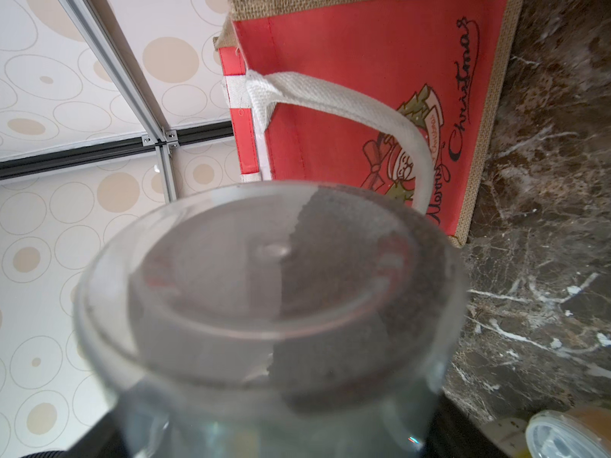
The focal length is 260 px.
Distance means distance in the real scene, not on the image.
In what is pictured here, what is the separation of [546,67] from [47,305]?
92.1cm

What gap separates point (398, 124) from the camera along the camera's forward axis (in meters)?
0.182

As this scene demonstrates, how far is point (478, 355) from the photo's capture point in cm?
36.1

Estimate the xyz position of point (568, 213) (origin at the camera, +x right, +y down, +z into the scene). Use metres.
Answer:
(0.219, -0.012, 0.235)

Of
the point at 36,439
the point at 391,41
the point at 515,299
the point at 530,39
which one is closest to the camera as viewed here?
the point at 391,41

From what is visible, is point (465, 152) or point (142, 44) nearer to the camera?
point (465, 152)

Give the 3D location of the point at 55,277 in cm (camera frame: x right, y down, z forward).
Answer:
(-60.9, 11.0, 57.1)

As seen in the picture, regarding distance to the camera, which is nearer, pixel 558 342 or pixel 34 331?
pixel 558 342

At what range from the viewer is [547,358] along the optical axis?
280 mm

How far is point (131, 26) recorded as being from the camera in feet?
1.325

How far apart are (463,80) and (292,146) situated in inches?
6.89

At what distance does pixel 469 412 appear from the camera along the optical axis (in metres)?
0.402

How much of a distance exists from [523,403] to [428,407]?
34.9 centimetres

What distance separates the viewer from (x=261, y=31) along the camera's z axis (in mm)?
167

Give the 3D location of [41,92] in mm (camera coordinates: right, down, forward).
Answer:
(-511, -245, 448)

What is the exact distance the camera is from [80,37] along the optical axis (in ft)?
1.277

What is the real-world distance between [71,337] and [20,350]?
106 mm

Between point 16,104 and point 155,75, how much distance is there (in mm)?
268

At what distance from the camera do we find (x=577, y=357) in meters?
0.255

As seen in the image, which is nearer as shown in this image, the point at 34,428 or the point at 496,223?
the point at 496,223

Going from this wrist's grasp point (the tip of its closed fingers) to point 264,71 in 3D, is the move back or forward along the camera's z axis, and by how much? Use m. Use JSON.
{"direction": "forward", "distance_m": 0.075}

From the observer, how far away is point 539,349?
11.22 inches

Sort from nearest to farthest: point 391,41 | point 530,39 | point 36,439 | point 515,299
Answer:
point 391,41 → point 530,39 → point 515,299 → point 36,439

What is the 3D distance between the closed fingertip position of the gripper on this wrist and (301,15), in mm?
201

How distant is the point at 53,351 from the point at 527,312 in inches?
34.33

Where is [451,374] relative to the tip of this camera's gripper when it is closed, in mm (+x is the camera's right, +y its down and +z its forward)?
(230, 160, 324)

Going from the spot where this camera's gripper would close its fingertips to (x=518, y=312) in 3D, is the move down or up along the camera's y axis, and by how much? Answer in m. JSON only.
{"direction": "down", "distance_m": 0.033}
